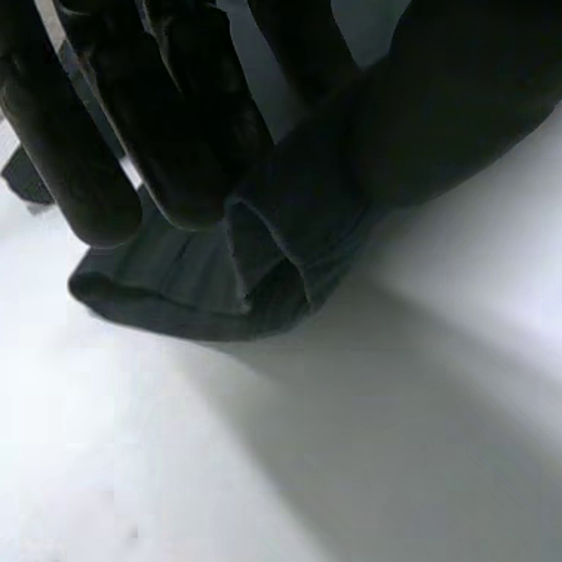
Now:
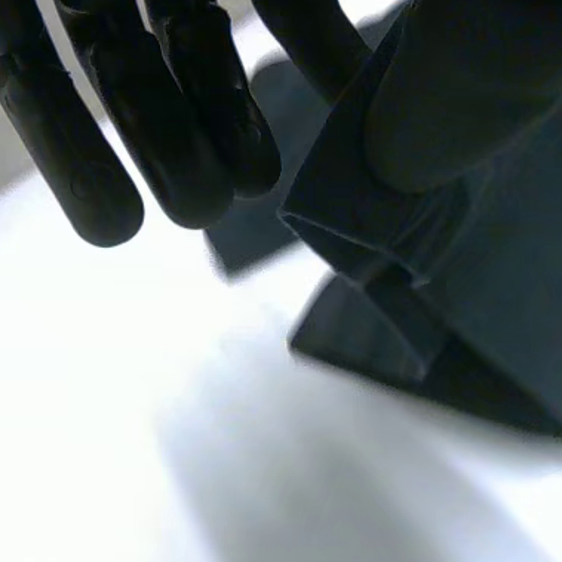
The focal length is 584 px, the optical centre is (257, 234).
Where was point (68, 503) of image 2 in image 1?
[68, 463]
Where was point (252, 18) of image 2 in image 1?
out of view
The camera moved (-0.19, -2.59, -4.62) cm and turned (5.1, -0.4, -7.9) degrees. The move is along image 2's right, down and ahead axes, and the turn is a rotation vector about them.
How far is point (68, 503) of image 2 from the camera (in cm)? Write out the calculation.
Match in image 1: (68, 463)
Lens distortion: small
Without the rotation = (68, 463) rotated by (-5.1, 0.4, 7.9) degrees = (31, 495)
Disparity in x = 31 − 68 = -37 px
Pixels from centre = 31 − 257 = -226 px
Depth = (focal length × move right − pixels from centre × move ahead) / disparity = (584 × (-0.19) − (-226) × (-4.62)) / (-37) = (-110.96 − 1044.12) / (-37) = -1155.08 / (-37) = 31.2 cm
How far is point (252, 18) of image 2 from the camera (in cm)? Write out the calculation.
Match in image 1: out of view, so can't triangulate
Depth by eye ≈ 81.6 cm
